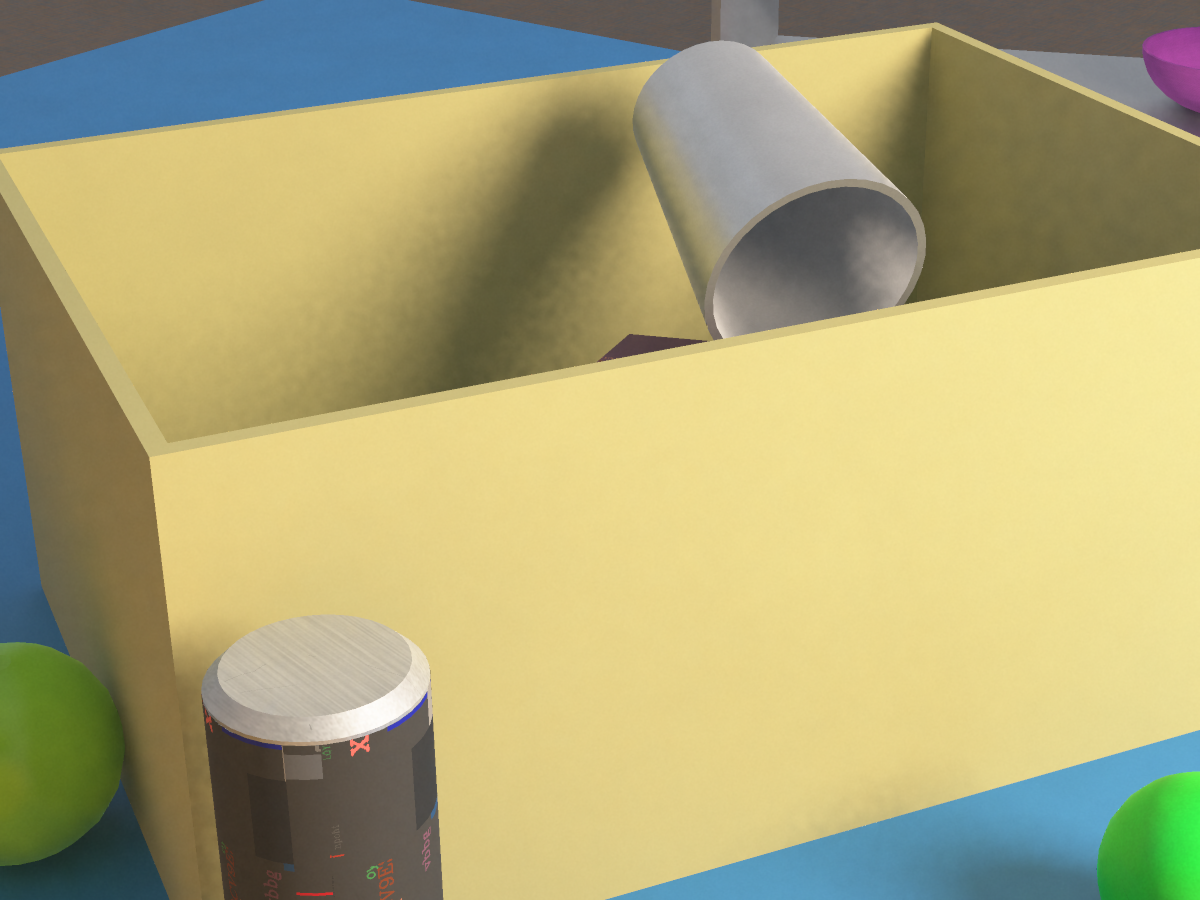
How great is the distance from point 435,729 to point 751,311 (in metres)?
0.223

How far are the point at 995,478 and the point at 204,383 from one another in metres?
0.311

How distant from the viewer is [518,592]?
57.3 cm

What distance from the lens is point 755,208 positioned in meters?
0.677

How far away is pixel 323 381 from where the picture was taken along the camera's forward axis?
80.9 cm

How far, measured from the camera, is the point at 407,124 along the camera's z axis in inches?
30.76

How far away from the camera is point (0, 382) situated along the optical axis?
3.189ft

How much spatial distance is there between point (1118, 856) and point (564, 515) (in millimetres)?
177

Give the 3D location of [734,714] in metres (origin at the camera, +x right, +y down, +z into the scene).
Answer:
(0.039, 0.077, 0.621)

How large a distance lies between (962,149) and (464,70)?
62.8 centimetres

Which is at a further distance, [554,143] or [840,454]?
[554,143]

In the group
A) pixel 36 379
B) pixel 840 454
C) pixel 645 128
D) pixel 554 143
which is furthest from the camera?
pixel 554 143

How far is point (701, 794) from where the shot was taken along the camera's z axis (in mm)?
628

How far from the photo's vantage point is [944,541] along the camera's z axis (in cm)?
62.7

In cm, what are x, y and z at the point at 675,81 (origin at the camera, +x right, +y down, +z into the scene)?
(2.6, -12.8, 74.2)

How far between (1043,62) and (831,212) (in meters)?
1.431

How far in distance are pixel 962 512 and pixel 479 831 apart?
16.8 centimetres

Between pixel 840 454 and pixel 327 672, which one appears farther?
pixel 840 454

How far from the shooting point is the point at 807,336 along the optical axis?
57.7 cm

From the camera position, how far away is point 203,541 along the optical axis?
528 millimetres

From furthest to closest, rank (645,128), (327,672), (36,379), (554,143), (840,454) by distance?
(554,143), (645,128), (36,379), (840,454), (327,672)

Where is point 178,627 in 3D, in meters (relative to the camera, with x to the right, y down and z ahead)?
(-0.106, 0.044, 0.535)

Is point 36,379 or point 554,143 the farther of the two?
point 554,143
